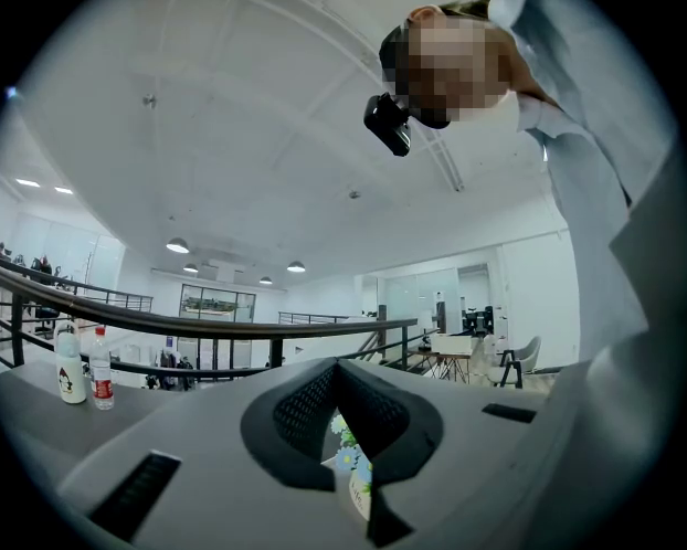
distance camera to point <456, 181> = 2.52 metres.
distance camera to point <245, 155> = 2.32 metres.
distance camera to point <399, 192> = 3.30 metres.
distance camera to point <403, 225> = 3.59 metres.
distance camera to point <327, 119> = 1.85 metres.
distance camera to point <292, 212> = 4.12 metres.
